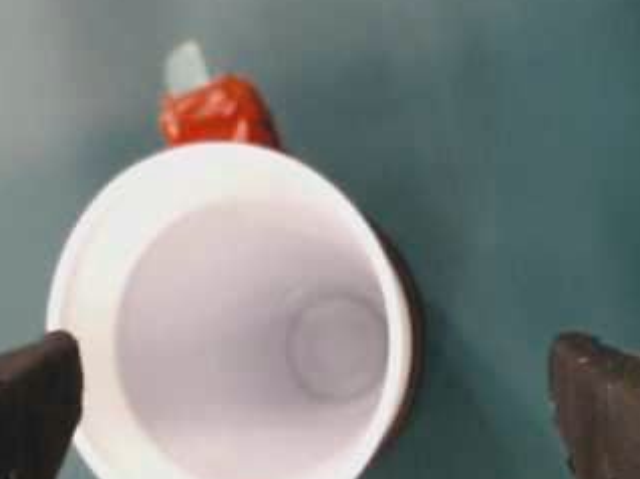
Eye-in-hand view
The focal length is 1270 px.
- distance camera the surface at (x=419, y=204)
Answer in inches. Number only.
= 13.4
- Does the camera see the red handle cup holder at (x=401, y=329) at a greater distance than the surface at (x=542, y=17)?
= No.
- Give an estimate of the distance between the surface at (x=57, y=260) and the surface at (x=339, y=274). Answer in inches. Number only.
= 3.3
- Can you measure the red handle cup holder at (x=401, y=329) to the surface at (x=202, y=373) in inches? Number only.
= 2.7
